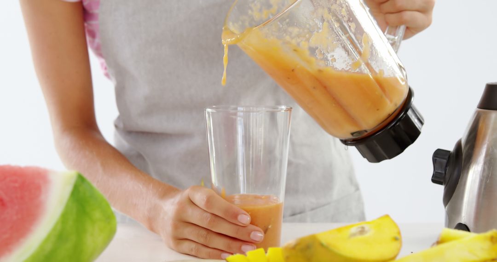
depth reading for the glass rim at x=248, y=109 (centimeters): 82.5
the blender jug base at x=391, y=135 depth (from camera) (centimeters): 82.8
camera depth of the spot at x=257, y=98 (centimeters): 109.9
